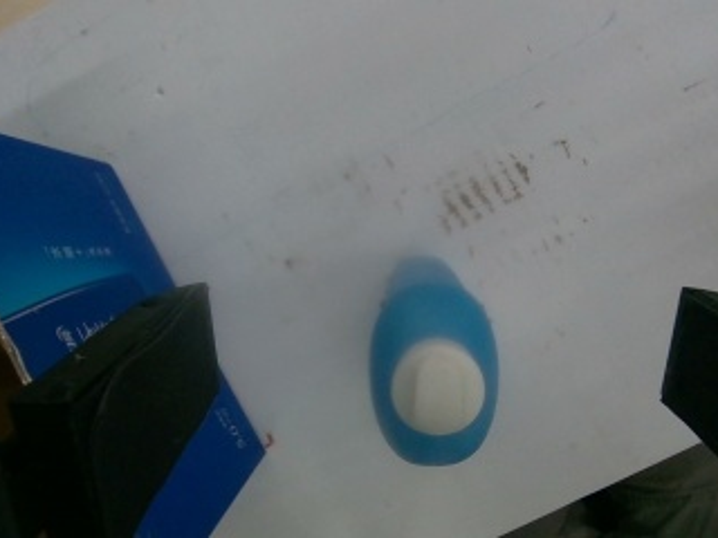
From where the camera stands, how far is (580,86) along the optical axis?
33.2 cm

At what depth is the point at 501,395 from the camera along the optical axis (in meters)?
0.36

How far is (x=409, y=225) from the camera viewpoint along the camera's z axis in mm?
352

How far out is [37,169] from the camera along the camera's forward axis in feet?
0.93

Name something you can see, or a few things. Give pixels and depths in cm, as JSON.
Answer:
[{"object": "bottle", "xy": [434, 362], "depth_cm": 16.7}]

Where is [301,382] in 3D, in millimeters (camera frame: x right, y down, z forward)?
(-42, 85, 369)

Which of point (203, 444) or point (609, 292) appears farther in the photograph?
point (609, 292)

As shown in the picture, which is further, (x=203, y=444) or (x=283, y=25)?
(x=283, y=25)

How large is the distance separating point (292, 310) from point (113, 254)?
12.3 cm

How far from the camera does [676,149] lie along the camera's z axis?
0.33 metres

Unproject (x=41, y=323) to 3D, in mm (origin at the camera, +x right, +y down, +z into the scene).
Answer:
(-145, 25, 231)

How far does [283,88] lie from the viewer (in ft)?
1.15

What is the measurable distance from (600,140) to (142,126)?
329 mm

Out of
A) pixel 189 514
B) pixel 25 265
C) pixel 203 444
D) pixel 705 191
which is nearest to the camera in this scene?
pixel 25 265

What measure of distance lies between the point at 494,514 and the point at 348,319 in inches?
7.36

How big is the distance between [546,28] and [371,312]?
236 millimetres

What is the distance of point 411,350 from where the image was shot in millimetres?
173

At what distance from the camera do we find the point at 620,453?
0.35 metres
